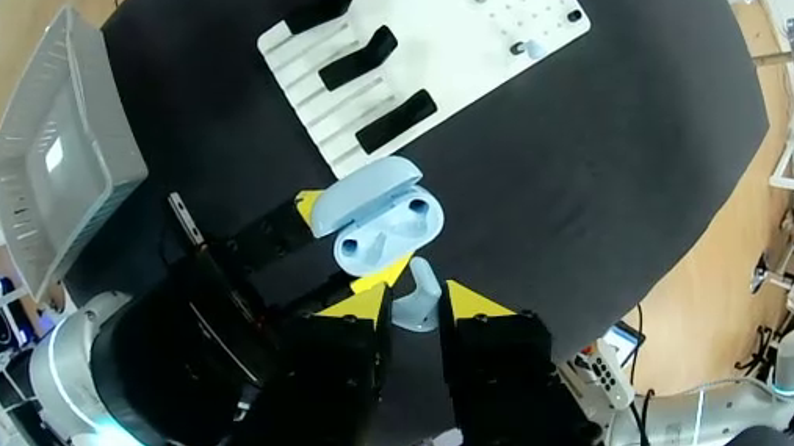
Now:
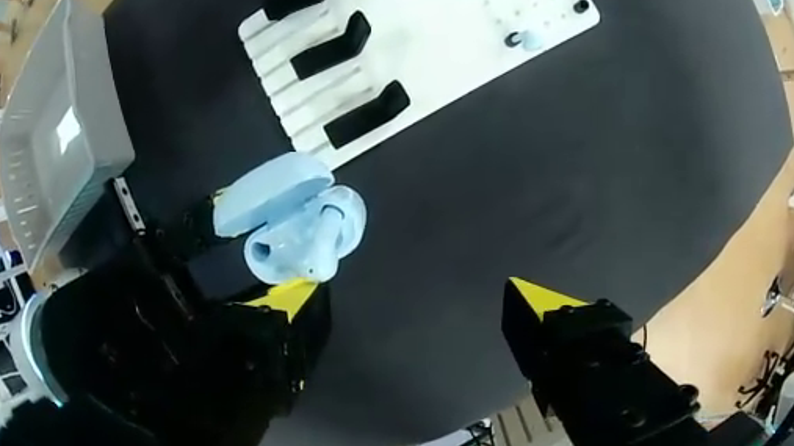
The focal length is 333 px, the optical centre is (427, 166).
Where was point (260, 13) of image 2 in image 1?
[281, 26]
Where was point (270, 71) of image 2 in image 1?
[293, 82]
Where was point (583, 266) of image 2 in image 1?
[587, 248]
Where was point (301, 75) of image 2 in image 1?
[329, 86]
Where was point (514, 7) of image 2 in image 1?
[516, 18]
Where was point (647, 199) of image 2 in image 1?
[639, 185]
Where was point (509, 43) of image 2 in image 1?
[515, 51]
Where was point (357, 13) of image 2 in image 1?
[383, 27]
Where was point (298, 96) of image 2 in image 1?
[324, 106]
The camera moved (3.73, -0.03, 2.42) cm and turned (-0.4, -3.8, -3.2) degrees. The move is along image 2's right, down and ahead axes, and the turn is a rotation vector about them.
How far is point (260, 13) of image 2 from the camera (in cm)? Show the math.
In image 1: (281, 26)
Lens distortion: too large to triangulate
Depth by eye ≈ 24.3 cm
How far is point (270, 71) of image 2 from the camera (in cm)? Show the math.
In image 1: (293, 82)
Lens distortion: too large to triangulate
Depth by eye ≈ 24.9 cm
